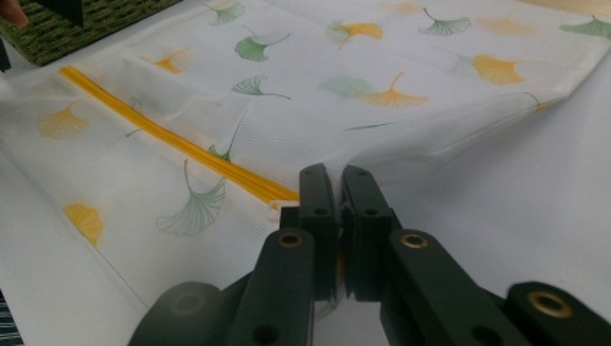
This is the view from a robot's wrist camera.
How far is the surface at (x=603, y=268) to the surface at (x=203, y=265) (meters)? roughly 0.214 meters
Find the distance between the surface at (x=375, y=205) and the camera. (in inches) About 3.3 inches from the camera.
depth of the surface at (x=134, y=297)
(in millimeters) The depth is 176 millimeters.
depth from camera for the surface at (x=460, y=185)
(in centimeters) 19.9 centimeters.
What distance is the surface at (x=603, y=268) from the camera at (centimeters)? Roughly 16.1 centimeters.
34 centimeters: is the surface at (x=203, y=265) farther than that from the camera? No.
